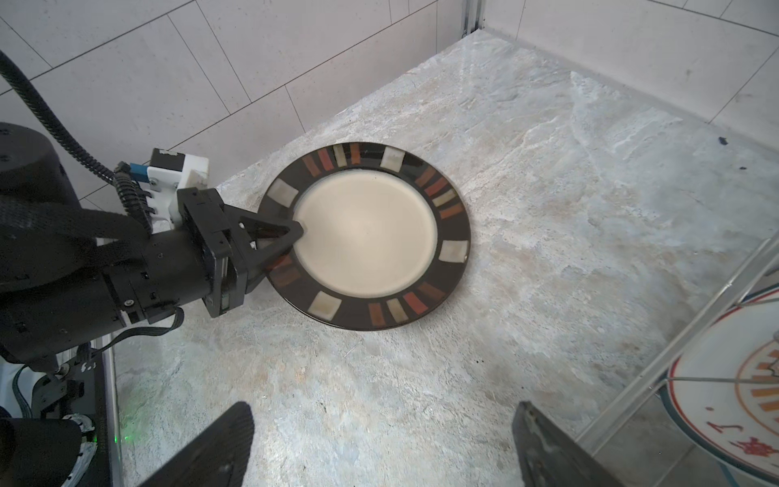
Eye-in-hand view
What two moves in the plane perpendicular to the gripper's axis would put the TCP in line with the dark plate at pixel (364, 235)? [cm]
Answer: left by 0.9 cm / down by 2.6 cm
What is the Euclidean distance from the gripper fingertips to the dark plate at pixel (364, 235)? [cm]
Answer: 22.6 cm
